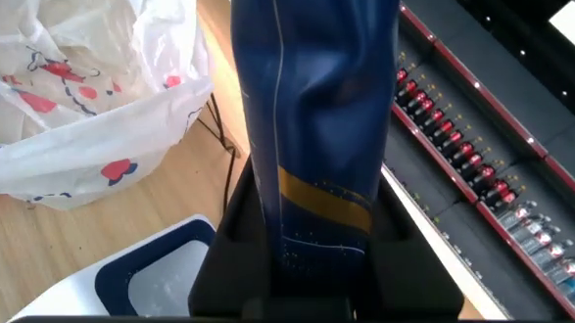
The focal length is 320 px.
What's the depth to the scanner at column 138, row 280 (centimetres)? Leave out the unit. 15.7
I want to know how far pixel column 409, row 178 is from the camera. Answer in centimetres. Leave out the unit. 187.3
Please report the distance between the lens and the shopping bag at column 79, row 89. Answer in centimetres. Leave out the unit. 29.8
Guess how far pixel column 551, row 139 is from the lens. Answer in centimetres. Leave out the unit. 157.0
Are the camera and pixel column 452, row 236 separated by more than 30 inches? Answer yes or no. yes
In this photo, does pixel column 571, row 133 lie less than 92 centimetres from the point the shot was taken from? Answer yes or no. no
